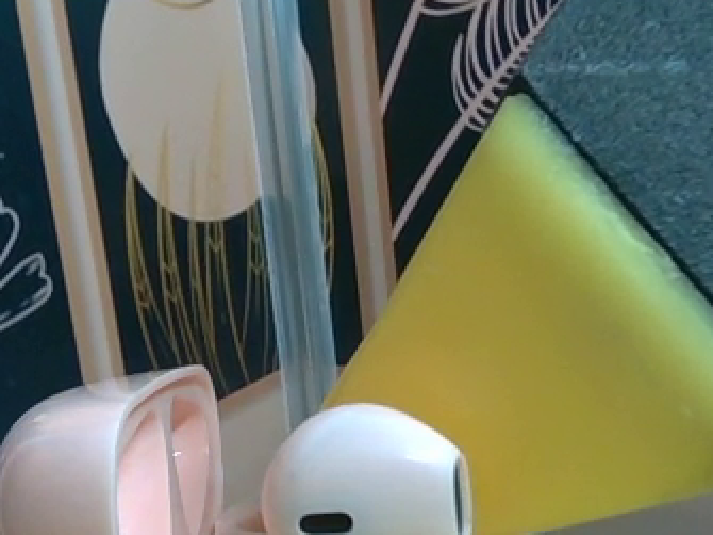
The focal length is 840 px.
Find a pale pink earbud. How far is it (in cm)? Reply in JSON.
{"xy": [367, 506], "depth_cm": 6.7}
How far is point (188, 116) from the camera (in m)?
0.727
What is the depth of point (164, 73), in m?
0.702
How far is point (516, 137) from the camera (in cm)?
6.4
